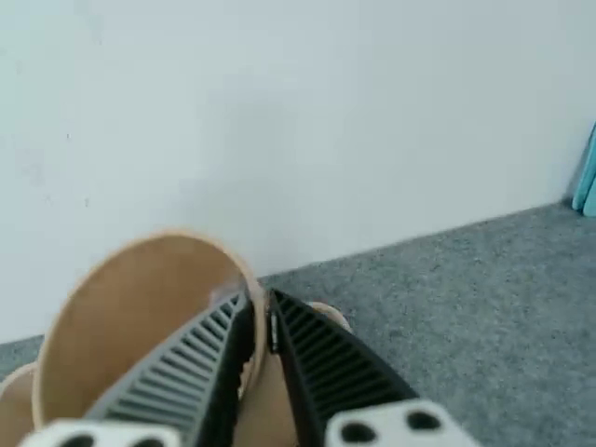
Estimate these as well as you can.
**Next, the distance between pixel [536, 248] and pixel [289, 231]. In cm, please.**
Looks like 25.4 centimeters.

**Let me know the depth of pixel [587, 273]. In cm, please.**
Somewhere near 40.7 centimeters.

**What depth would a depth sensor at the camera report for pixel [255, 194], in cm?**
Estimated at 36.4 centimeters.

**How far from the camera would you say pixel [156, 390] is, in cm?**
Estimated at 8.3 centimeters.

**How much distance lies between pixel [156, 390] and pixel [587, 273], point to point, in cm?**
Roughly 44.8 centimeters in a straight line.

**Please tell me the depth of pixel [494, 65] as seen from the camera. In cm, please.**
It's about 34.8 centimeters away.

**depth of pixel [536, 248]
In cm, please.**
43.1 centimeters, roughly.

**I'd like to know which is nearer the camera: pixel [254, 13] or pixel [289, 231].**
Should be pixel [254, 13].

